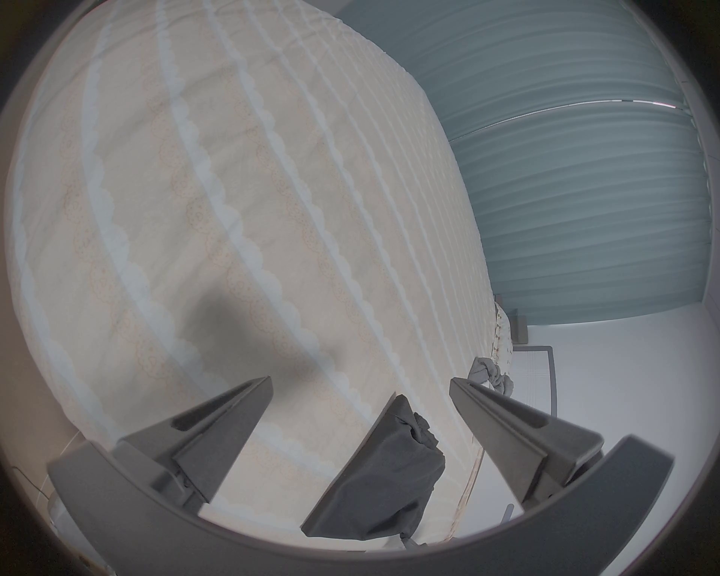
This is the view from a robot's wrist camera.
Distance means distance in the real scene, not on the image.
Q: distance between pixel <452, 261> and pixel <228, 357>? about 521 mm
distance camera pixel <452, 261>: about 491 mm
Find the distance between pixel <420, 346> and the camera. about 306 mm
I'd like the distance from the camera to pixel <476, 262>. about 812 mm
